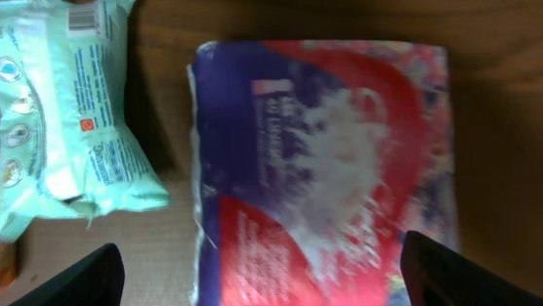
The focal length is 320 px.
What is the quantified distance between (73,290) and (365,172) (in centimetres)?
11.7

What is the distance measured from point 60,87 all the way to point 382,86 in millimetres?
146

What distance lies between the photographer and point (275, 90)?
138mm

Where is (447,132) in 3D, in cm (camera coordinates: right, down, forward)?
(8.4, -1.0, 15.6)

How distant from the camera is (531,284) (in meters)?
0.219

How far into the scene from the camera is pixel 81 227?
0.173m

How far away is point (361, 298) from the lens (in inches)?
5.57

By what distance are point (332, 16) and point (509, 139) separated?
0.146 m

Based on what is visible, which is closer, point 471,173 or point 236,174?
point 236,174

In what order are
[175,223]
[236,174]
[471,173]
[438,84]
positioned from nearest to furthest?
1. [236,174]
2. [438,84]
3. [175,223]
4. [471,173]

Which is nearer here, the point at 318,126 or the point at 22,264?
the point at 318,126

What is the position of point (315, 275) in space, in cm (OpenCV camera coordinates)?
(1.9, 5.2, 13.6)

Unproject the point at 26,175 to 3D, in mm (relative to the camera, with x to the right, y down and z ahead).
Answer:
(-111, 10, 136)

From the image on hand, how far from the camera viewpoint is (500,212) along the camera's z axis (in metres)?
0.218

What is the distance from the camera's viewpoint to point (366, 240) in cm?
14.2

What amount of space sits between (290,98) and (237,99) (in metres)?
0.023

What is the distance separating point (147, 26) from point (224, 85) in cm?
8.6

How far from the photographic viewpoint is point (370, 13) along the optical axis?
8.22 inches

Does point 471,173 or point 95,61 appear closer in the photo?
point 95,61

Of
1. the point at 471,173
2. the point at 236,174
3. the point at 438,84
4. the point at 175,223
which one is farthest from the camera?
the point at 471,173

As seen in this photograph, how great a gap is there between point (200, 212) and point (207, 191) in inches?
0.43

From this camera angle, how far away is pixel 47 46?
0.137 meters

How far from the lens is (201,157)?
0.449 ft
